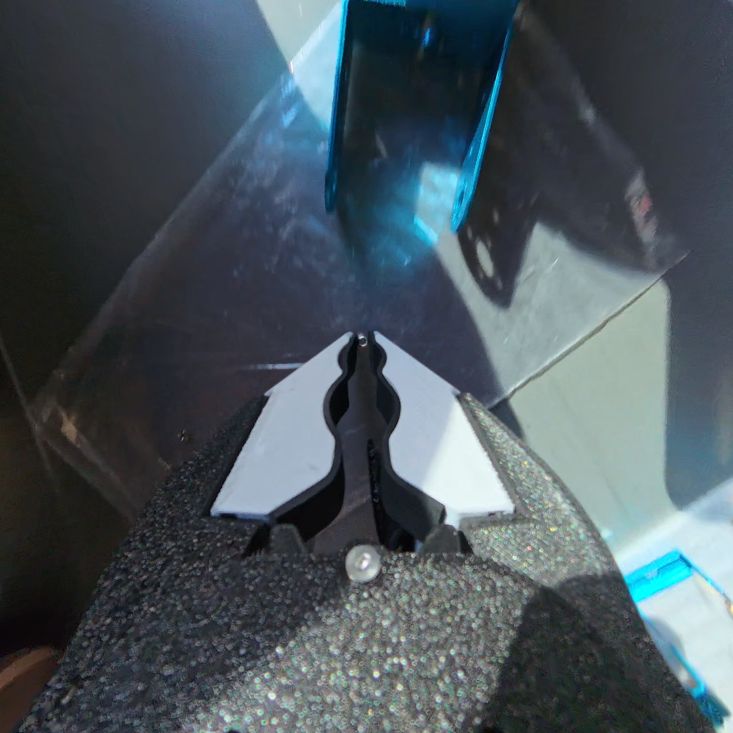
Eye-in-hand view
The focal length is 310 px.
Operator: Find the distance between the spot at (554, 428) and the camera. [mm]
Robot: 174 mm or so.
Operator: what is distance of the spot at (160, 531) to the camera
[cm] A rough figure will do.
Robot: Around 6 cm.
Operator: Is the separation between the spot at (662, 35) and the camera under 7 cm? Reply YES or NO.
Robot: NO
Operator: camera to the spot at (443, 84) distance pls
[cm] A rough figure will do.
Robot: Approximately 13 cm.
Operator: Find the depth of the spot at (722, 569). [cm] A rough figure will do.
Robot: That's 20 cm.
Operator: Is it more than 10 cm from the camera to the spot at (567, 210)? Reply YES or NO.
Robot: YES
